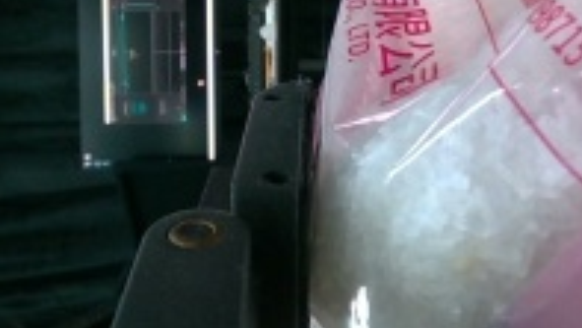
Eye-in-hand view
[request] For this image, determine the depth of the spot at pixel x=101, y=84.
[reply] Approx. 182.1 centimeters
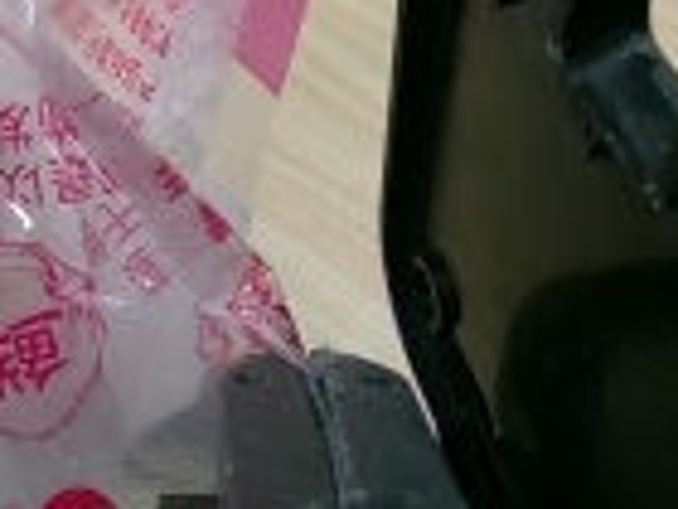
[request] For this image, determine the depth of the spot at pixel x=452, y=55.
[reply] Approx. 10.8 centimeters
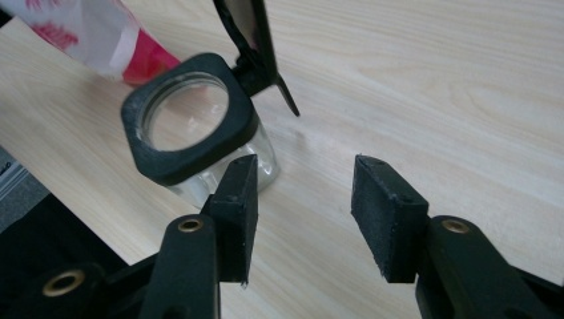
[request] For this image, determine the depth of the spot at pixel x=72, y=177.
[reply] Approx. 27.0 centimeters
